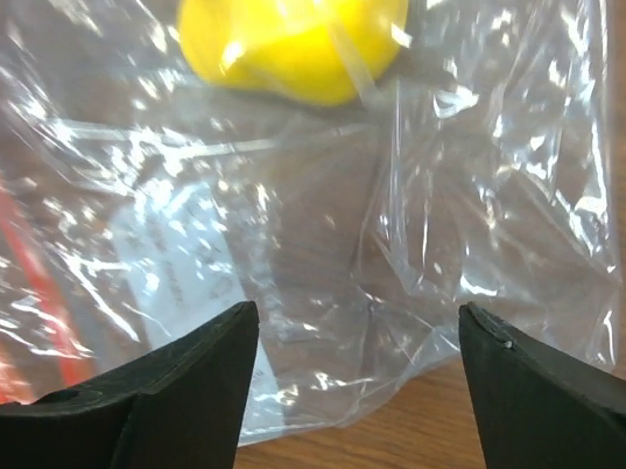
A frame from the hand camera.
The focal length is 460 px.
how far ahead of the gripper tips is the yellow fake fruit along its axis
I need it in inches.
Answer: around 2.6 in
Is the tool tip left of the yellow fake fruit? Write 1 for yes and 0 for no.
Answer: 0
